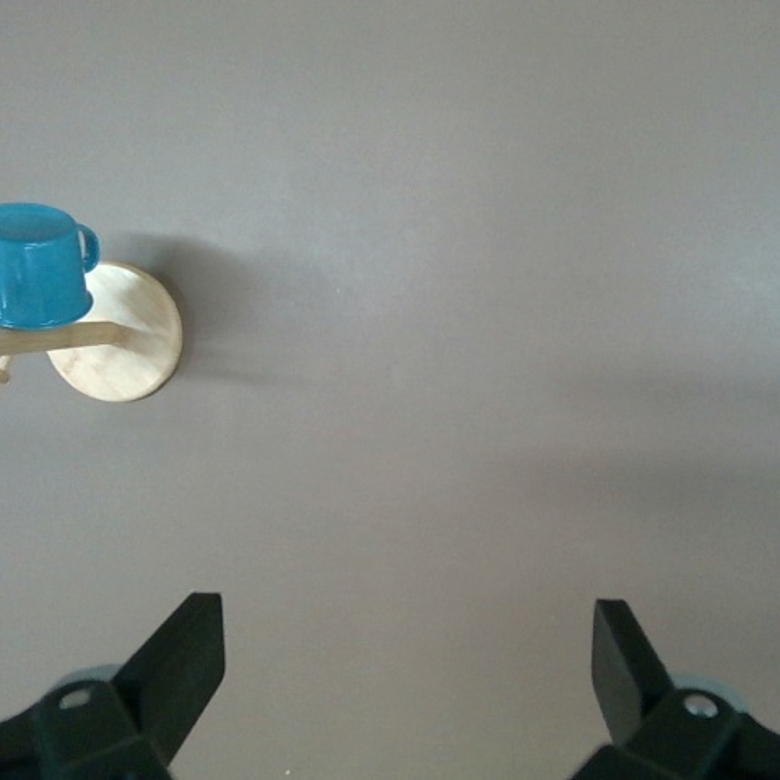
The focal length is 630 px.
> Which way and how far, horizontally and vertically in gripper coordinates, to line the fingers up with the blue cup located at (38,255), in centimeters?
27.4cm to the left, then 13.6cm up.
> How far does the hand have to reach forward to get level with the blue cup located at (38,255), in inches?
11.0in.
